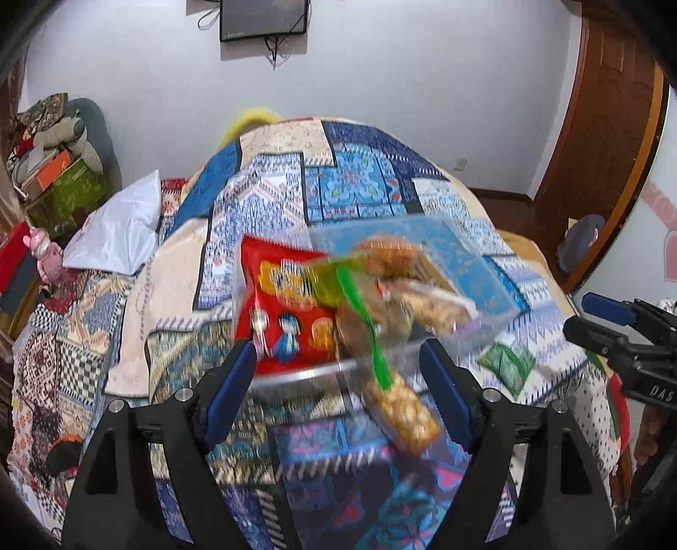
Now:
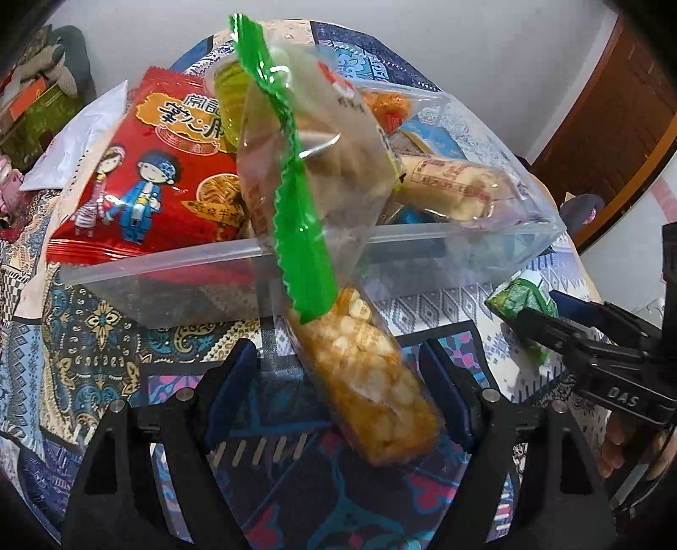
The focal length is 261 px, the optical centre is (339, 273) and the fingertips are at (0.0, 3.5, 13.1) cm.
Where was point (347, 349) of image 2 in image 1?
[395, 400]
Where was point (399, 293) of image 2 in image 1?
[418, 365]
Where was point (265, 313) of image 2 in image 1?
[343, 386]
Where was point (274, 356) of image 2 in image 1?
[352, 410]
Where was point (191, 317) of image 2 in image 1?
[298, 394]
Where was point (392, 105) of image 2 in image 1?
[405, 254]
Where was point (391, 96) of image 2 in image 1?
[404, 249]
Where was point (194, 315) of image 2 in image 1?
[300, 393]
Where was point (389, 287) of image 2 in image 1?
[413, 362]
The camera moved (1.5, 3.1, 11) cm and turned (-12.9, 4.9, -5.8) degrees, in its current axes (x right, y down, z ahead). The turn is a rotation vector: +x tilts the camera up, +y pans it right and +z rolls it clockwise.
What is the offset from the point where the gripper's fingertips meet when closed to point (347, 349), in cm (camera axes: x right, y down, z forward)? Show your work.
Match in image 1: (395, 400)
Lens distortion: too large to triangulate
Depth ~ 9.3 cm
Right of the camera = (x - centre x) * depth / focal length = (347 - 339) * 9.3 / 261 = 0.3 cm
Down from the camera = (y - centre y) * depth / focal length = (349 - 273) * 9.3 / 261 = 2.7 cm
Offset = (right, down, depth) - fingertips = (0.3, 2.7, 9.3) - (0.0, 3.5, 13.1) = (0.3, -0.8, -3.8) cm
Between the fingers? maybe
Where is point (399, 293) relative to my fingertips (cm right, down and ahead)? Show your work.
Match in image 1: (418, 365)
Lens distortion: too large to triangulate
Depth ~ 14.2 cm
Right of the camera = (x - centre x) * depth / focal length = (399 - 339) * 14.2 / 261 = 3.3 cm
Down from the camera = (y - centre y) * depth / focal length = (293 - 273) * 14.2 / 261 = 1.1 cm
Offset = (right, down, depth) - fingertips = (3.3, 1.1, 14.2) - (0.0, 3.5, 13.1) = (3.3, -2.4, 1.1) cm
Between the fingers? no
